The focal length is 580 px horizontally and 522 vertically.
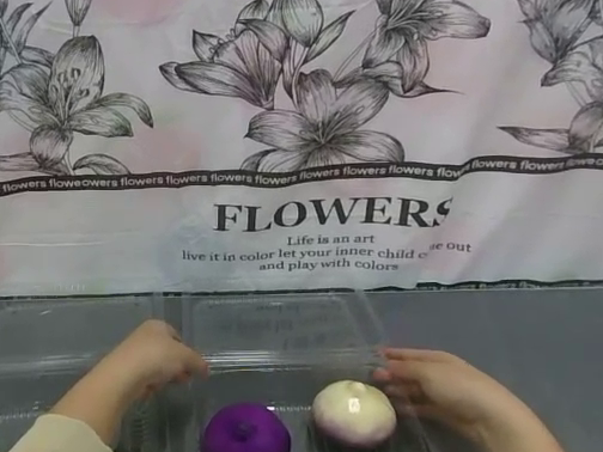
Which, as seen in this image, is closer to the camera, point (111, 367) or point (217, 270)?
point (111, 367)

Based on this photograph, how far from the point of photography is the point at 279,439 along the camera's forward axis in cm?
54.0

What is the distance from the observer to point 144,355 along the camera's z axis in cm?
48.0

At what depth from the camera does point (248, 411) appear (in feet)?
1.821

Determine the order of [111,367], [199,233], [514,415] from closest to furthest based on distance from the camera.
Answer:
[111,367], [514,415], [199,233]

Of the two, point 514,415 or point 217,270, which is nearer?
point 514,415

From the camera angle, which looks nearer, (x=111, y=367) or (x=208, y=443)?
(x=111, y=367)

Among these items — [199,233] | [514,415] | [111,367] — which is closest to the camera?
[111,367]

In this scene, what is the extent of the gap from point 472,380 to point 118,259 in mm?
440

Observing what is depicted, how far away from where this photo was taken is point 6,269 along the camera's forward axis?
0.710 metres

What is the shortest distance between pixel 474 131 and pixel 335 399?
371mm

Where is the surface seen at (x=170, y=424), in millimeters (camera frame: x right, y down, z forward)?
(-124, 207, 536)

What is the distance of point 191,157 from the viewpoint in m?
0.677

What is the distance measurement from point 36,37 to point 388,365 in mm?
516

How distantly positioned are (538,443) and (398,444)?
0.503ft

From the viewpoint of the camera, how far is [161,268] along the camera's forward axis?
29.49 inches

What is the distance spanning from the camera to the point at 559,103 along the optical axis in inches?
28.33

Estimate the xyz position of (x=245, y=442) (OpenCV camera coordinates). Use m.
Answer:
(-0.051, 0.214, 0.520)

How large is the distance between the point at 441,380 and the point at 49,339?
1.548 ft

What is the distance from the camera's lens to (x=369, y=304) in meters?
0.743

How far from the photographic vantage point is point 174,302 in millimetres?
697

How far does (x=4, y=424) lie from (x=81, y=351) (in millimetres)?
147

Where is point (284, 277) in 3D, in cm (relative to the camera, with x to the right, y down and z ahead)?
(-2.6, 7.7, 79.3)
